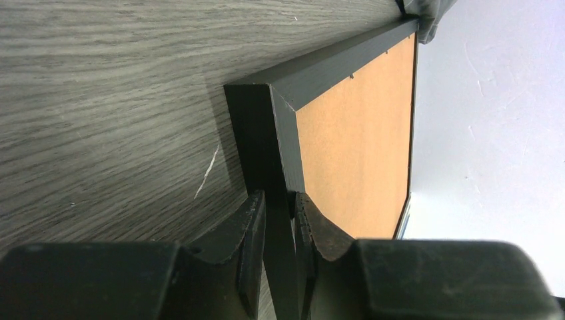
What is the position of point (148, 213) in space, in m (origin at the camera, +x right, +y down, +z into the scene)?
(-0.048, 0.018, 0.104)

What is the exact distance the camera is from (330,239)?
8.2 cm

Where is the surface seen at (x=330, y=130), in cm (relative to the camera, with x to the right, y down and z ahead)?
(3.3, -2.2, 20.1)

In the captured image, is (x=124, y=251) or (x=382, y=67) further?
(x=382, y=67)

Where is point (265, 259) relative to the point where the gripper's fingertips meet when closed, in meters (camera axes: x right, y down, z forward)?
(-0.007, 0.039, 0.019)

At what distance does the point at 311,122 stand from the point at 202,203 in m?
0.081

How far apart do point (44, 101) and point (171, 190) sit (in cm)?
5.0

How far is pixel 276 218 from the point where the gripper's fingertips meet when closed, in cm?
1.1

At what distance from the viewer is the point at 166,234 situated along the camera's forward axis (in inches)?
4.39

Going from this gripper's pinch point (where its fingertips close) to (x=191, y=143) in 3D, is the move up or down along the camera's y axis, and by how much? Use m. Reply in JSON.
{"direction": "up", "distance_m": 0.026}

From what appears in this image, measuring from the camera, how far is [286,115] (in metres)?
0.133

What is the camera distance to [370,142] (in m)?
0.304

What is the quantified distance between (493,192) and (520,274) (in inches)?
32.82

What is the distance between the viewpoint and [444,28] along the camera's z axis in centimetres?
61.7

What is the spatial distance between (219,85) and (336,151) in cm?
11.5

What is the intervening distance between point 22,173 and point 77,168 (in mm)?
12

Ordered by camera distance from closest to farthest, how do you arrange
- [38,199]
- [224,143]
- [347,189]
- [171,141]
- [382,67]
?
[38,199] → [171,141] → [224,143] → [347,189] → [382,67]

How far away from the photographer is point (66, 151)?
8.0cm

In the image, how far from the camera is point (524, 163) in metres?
0.645

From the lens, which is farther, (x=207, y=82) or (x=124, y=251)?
(x=207, y=82)

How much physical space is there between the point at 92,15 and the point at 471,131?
77.1 cm

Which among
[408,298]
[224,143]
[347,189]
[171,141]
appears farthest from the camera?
[347,189]

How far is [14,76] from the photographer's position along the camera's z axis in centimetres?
6.9

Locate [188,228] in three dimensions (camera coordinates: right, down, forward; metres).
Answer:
(-0.040, 0.028, 0.121)

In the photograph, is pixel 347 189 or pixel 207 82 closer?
pixel 207 82

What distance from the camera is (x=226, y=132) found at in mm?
135

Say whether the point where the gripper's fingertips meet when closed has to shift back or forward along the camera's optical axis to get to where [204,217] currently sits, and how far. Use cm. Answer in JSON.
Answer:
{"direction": "back", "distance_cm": 2.1}
